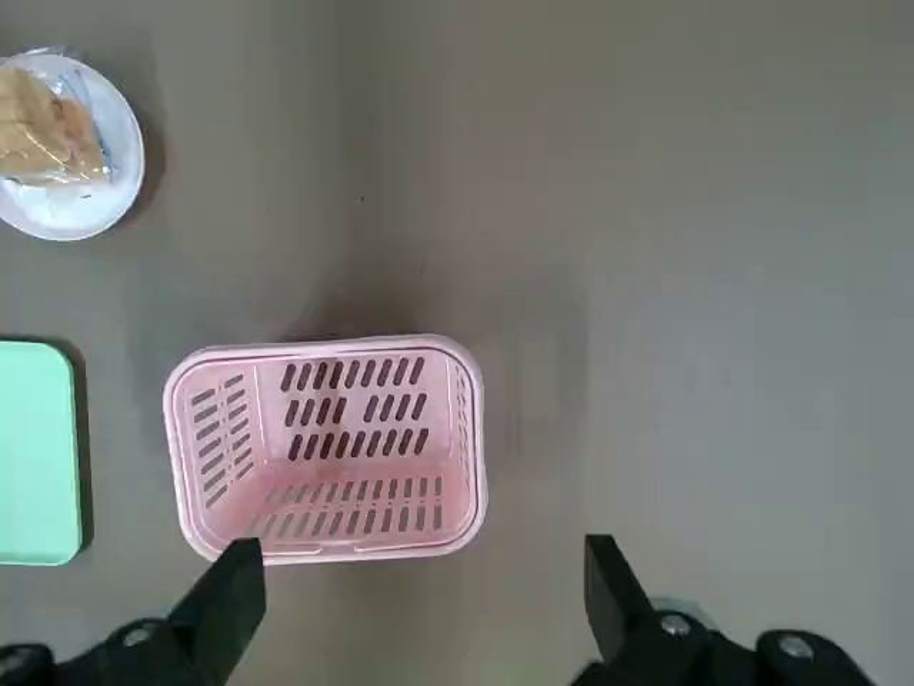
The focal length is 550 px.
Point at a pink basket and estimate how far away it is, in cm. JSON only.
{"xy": [332, 450], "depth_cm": 63.6}
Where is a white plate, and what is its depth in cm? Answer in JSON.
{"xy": [67, 213], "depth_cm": 58.9}
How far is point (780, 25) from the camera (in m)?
0.567
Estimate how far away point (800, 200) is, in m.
0.595
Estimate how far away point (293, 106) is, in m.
0.578
